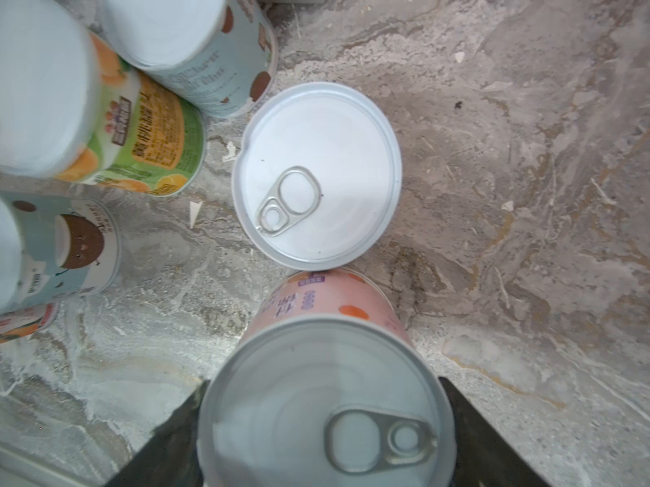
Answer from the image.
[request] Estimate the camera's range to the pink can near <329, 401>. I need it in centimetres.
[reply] About 8.1 centimetres
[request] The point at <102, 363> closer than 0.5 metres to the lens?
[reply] Yes
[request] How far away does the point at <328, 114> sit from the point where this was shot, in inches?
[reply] About 4.5 inches
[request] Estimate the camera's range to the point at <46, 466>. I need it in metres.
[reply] About 0.236 metres
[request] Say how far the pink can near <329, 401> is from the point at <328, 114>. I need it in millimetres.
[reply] About 100 millimetres
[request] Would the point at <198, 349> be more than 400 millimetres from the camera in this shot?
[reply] No
